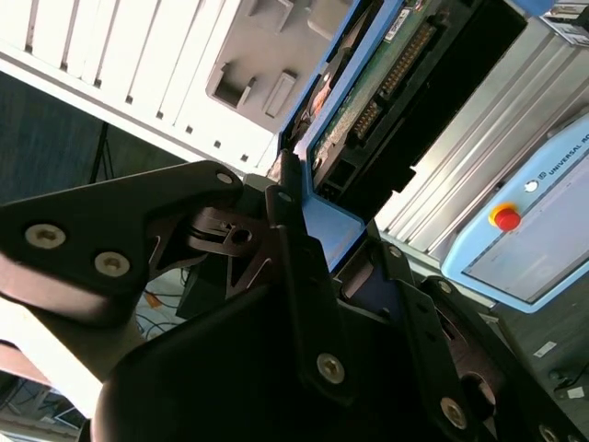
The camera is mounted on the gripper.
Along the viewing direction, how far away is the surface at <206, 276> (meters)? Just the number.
1.190
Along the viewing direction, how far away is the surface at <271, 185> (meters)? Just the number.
0.124
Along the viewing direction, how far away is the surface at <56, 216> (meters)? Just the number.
0.073
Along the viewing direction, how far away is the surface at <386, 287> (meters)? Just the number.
0.111
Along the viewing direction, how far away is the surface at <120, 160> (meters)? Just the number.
1.356
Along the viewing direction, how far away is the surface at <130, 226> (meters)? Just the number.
0.080
